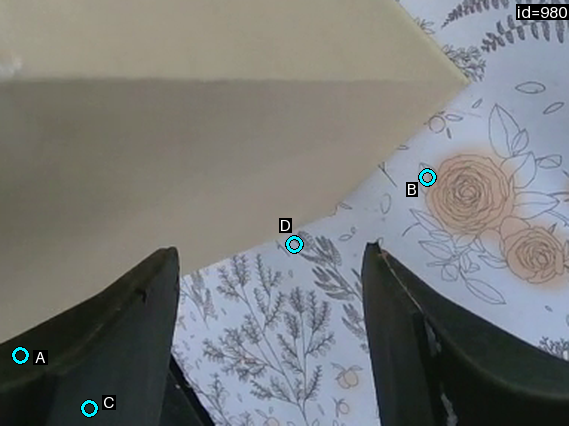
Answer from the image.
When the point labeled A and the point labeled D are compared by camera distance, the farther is the point labeled D.
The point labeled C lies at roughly 8.1 centimetres from the camera.
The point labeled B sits 29.6 centimetres from the camera.
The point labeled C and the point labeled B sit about 24.1 centimetres from each other.
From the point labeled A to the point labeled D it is 26.7 centimetres.
